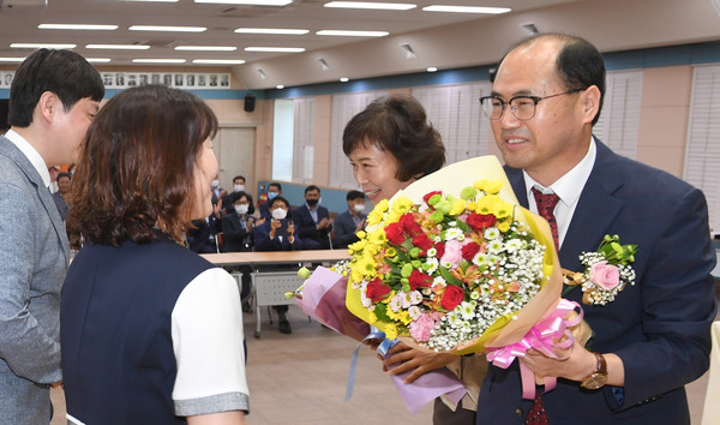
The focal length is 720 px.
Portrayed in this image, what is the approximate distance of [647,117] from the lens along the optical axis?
962 cm

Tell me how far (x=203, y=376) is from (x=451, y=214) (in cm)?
55

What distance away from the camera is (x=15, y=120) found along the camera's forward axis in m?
2.05

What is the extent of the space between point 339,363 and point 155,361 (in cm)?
549

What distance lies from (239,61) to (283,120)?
215 cm

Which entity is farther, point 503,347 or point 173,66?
point 173,66

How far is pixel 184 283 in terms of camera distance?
3.94 feet

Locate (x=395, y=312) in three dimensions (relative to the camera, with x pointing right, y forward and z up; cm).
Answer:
(7, 142, -20)

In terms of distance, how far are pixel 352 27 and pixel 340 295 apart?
11.0 metres

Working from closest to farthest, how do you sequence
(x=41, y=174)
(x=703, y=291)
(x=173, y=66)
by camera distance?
(x=703, y=291) → (x=41, y=174) → (x=173, y=66)

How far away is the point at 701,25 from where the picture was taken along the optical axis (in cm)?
840

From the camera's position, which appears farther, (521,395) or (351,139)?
(351,139)

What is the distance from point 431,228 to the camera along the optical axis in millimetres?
1418

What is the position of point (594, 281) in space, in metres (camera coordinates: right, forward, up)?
(0.47, 1.45, -0.14)

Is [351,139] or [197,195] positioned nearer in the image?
[197,195]

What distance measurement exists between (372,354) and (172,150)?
19.3ft

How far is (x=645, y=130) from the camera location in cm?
967

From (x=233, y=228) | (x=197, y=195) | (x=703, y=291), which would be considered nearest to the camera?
(x=197, y=195)

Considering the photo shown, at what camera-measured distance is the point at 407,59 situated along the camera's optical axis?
13.9 metres

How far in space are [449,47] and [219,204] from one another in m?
4.85

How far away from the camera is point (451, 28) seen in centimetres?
1221

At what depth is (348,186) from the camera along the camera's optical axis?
16.9m

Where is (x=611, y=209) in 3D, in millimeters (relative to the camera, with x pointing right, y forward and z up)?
(579, 1664, 7)
